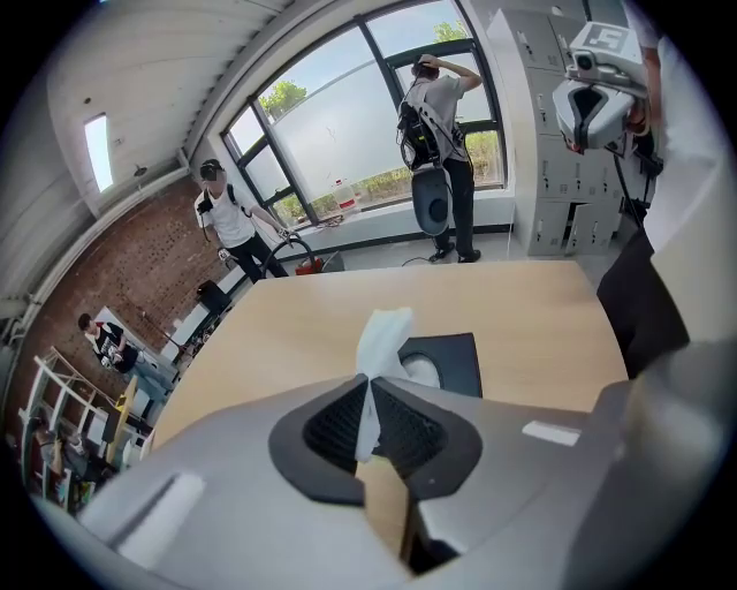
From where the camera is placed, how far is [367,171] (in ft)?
6.06

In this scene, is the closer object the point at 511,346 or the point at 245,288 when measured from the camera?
the point at 511,346

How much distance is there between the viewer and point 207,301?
2354 mm

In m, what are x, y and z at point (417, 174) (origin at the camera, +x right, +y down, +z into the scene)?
(0.333, -0.796, 1.011)

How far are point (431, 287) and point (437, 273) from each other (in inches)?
1.60

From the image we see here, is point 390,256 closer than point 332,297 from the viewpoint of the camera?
No

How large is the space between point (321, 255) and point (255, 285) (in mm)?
2050

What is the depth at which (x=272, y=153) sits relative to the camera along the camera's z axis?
76.06 inches

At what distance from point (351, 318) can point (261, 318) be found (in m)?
0.29

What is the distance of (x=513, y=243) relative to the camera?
135.2 cm

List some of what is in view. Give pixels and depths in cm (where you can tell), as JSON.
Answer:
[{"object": "white tissue", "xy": [385, 341]}, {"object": "black tissue box", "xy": [450, 364], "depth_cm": 13.8}]

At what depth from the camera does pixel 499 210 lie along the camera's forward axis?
4.431 ft

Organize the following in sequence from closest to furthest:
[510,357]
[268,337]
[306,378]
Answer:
1. [510,357]
2. [306,378]
3. [268,337]

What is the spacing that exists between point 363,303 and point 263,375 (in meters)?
0.25

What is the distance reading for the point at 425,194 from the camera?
105.1 cm

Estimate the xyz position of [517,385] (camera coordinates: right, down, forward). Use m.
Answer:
(0.173, 0.107, 0.150)

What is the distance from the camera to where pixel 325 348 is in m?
0.29

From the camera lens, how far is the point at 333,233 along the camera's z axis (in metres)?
2.25
